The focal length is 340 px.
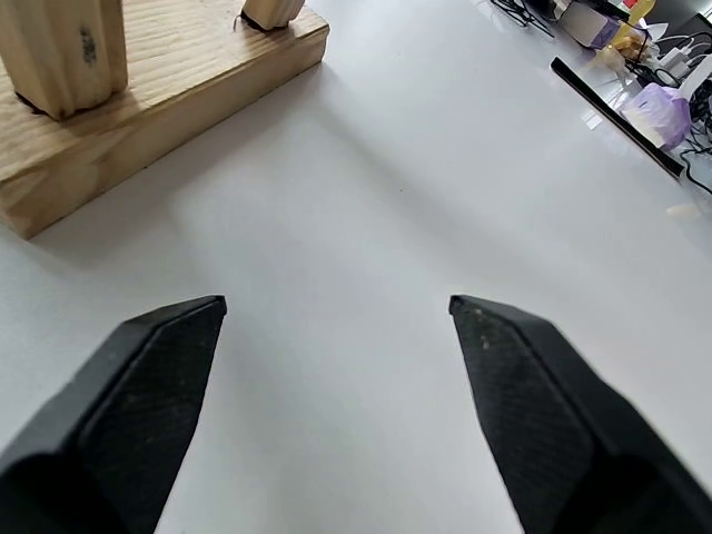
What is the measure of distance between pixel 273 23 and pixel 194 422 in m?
0.215

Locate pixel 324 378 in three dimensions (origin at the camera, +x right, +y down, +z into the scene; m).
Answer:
(-0.011, 0.038, 0.139)

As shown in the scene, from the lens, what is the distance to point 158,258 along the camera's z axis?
13.6cm

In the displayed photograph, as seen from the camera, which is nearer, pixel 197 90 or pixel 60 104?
pixel 60 104

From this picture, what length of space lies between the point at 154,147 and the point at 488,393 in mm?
164

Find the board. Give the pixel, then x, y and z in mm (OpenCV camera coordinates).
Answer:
(168, 79), at (-78, -89, 145)

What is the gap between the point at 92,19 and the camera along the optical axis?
0.103 metres

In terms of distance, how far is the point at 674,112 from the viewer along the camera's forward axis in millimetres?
534

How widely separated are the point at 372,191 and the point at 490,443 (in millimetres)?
163

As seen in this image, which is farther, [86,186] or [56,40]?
[86,186]

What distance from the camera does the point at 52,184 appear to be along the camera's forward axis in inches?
4.61

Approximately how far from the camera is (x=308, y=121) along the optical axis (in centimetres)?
21.6

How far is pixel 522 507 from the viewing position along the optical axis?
0.066 m

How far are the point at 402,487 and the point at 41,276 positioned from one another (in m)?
0.152

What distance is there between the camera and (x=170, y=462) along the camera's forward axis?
0.237 feet

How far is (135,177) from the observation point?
0.486ft

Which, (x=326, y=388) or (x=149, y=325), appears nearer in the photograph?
(x=149, y=325)

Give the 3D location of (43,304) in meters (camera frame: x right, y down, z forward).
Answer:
(-0.103, 0.006, 0.113)
